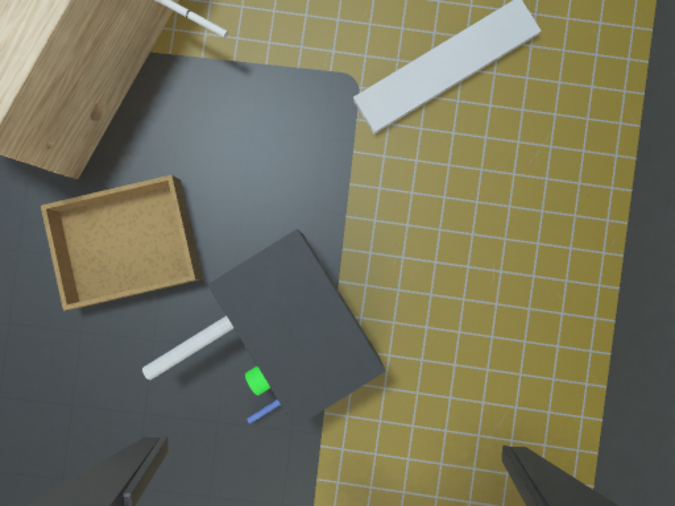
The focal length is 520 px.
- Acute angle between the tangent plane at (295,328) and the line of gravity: 90°
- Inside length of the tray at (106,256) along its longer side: 0.092 m
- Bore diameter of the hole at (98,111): 0.017 m
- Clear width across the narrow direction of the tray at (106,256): 0.072 m
